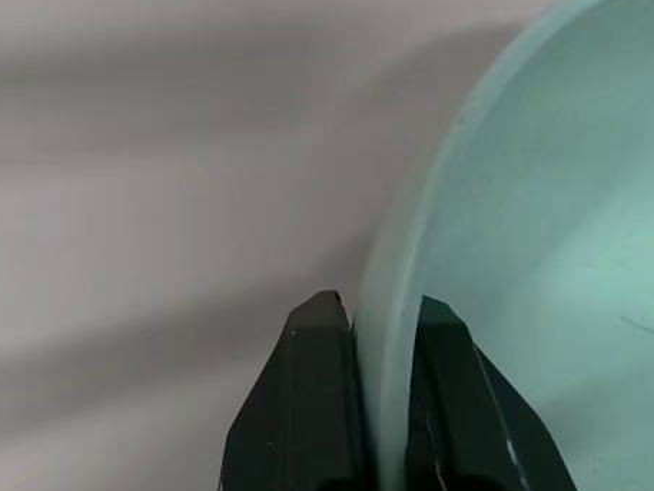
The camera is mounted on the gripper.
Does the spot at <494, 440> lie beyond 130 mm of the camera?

No

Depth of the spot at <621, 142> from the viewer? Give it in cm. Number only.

11.7

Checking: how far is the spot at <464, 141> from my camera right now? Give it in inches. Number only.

2.7

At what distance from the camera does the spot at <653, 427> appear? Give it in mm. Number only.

131

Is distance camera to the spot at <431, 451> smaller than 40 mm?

No

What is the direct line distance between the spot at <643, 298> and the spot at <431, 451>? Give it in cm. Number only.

9.1

